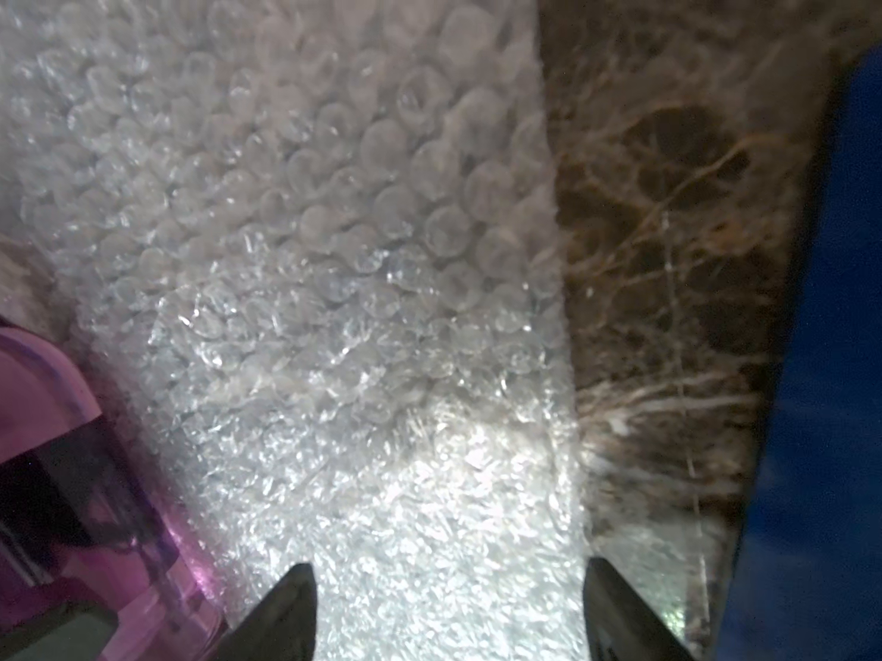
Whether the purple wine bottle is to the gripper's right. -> No.
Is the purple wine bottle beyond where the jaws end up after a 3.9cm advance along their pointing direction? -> No.
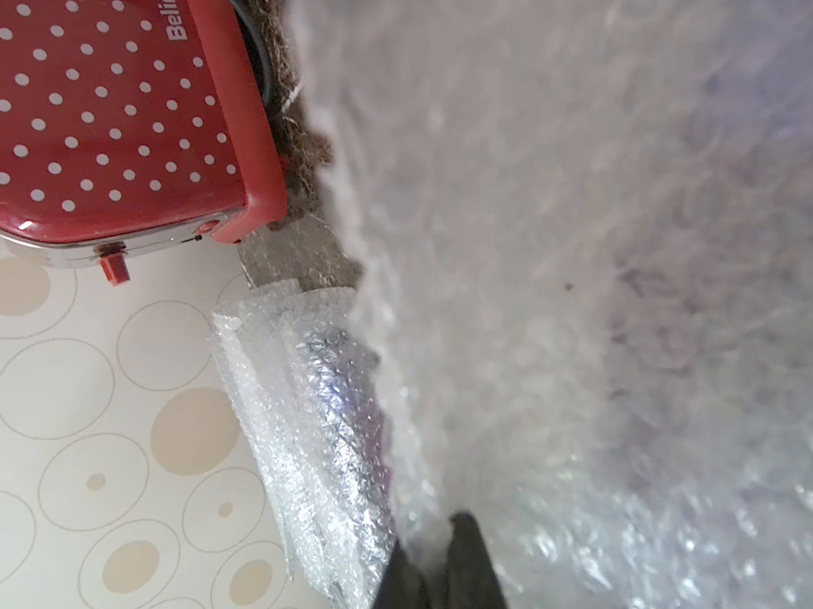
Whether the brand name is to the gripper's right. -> No.
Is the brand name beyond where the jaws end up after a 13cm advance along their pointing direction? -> Yes.
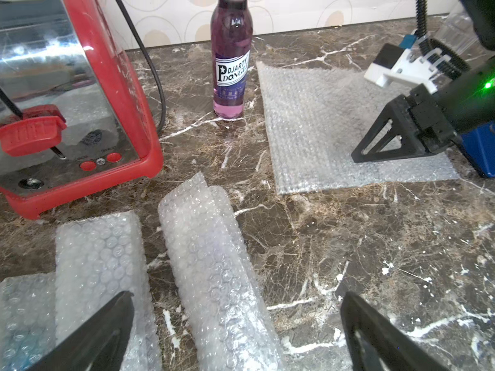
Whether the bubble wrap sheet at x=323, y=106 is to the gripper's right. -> Yes.
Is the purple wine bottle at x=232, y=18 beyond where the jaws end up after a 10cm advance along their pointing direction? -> Yes.
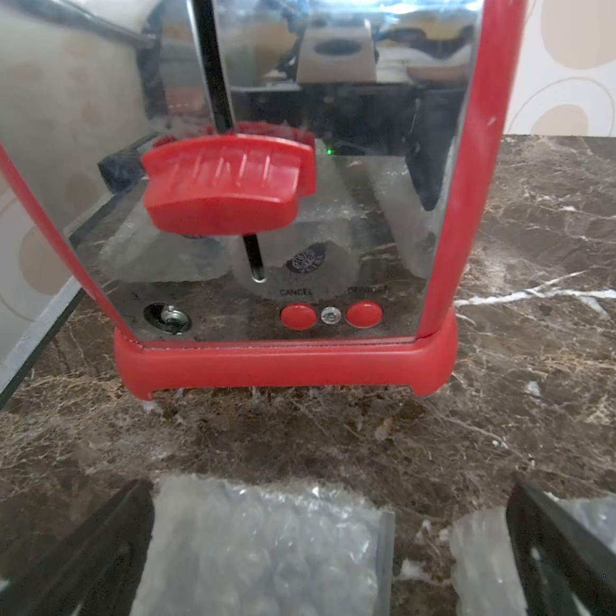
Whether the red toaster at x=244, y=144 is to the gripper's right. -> No.
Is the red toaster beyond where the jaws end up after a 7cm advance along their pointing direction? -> No.
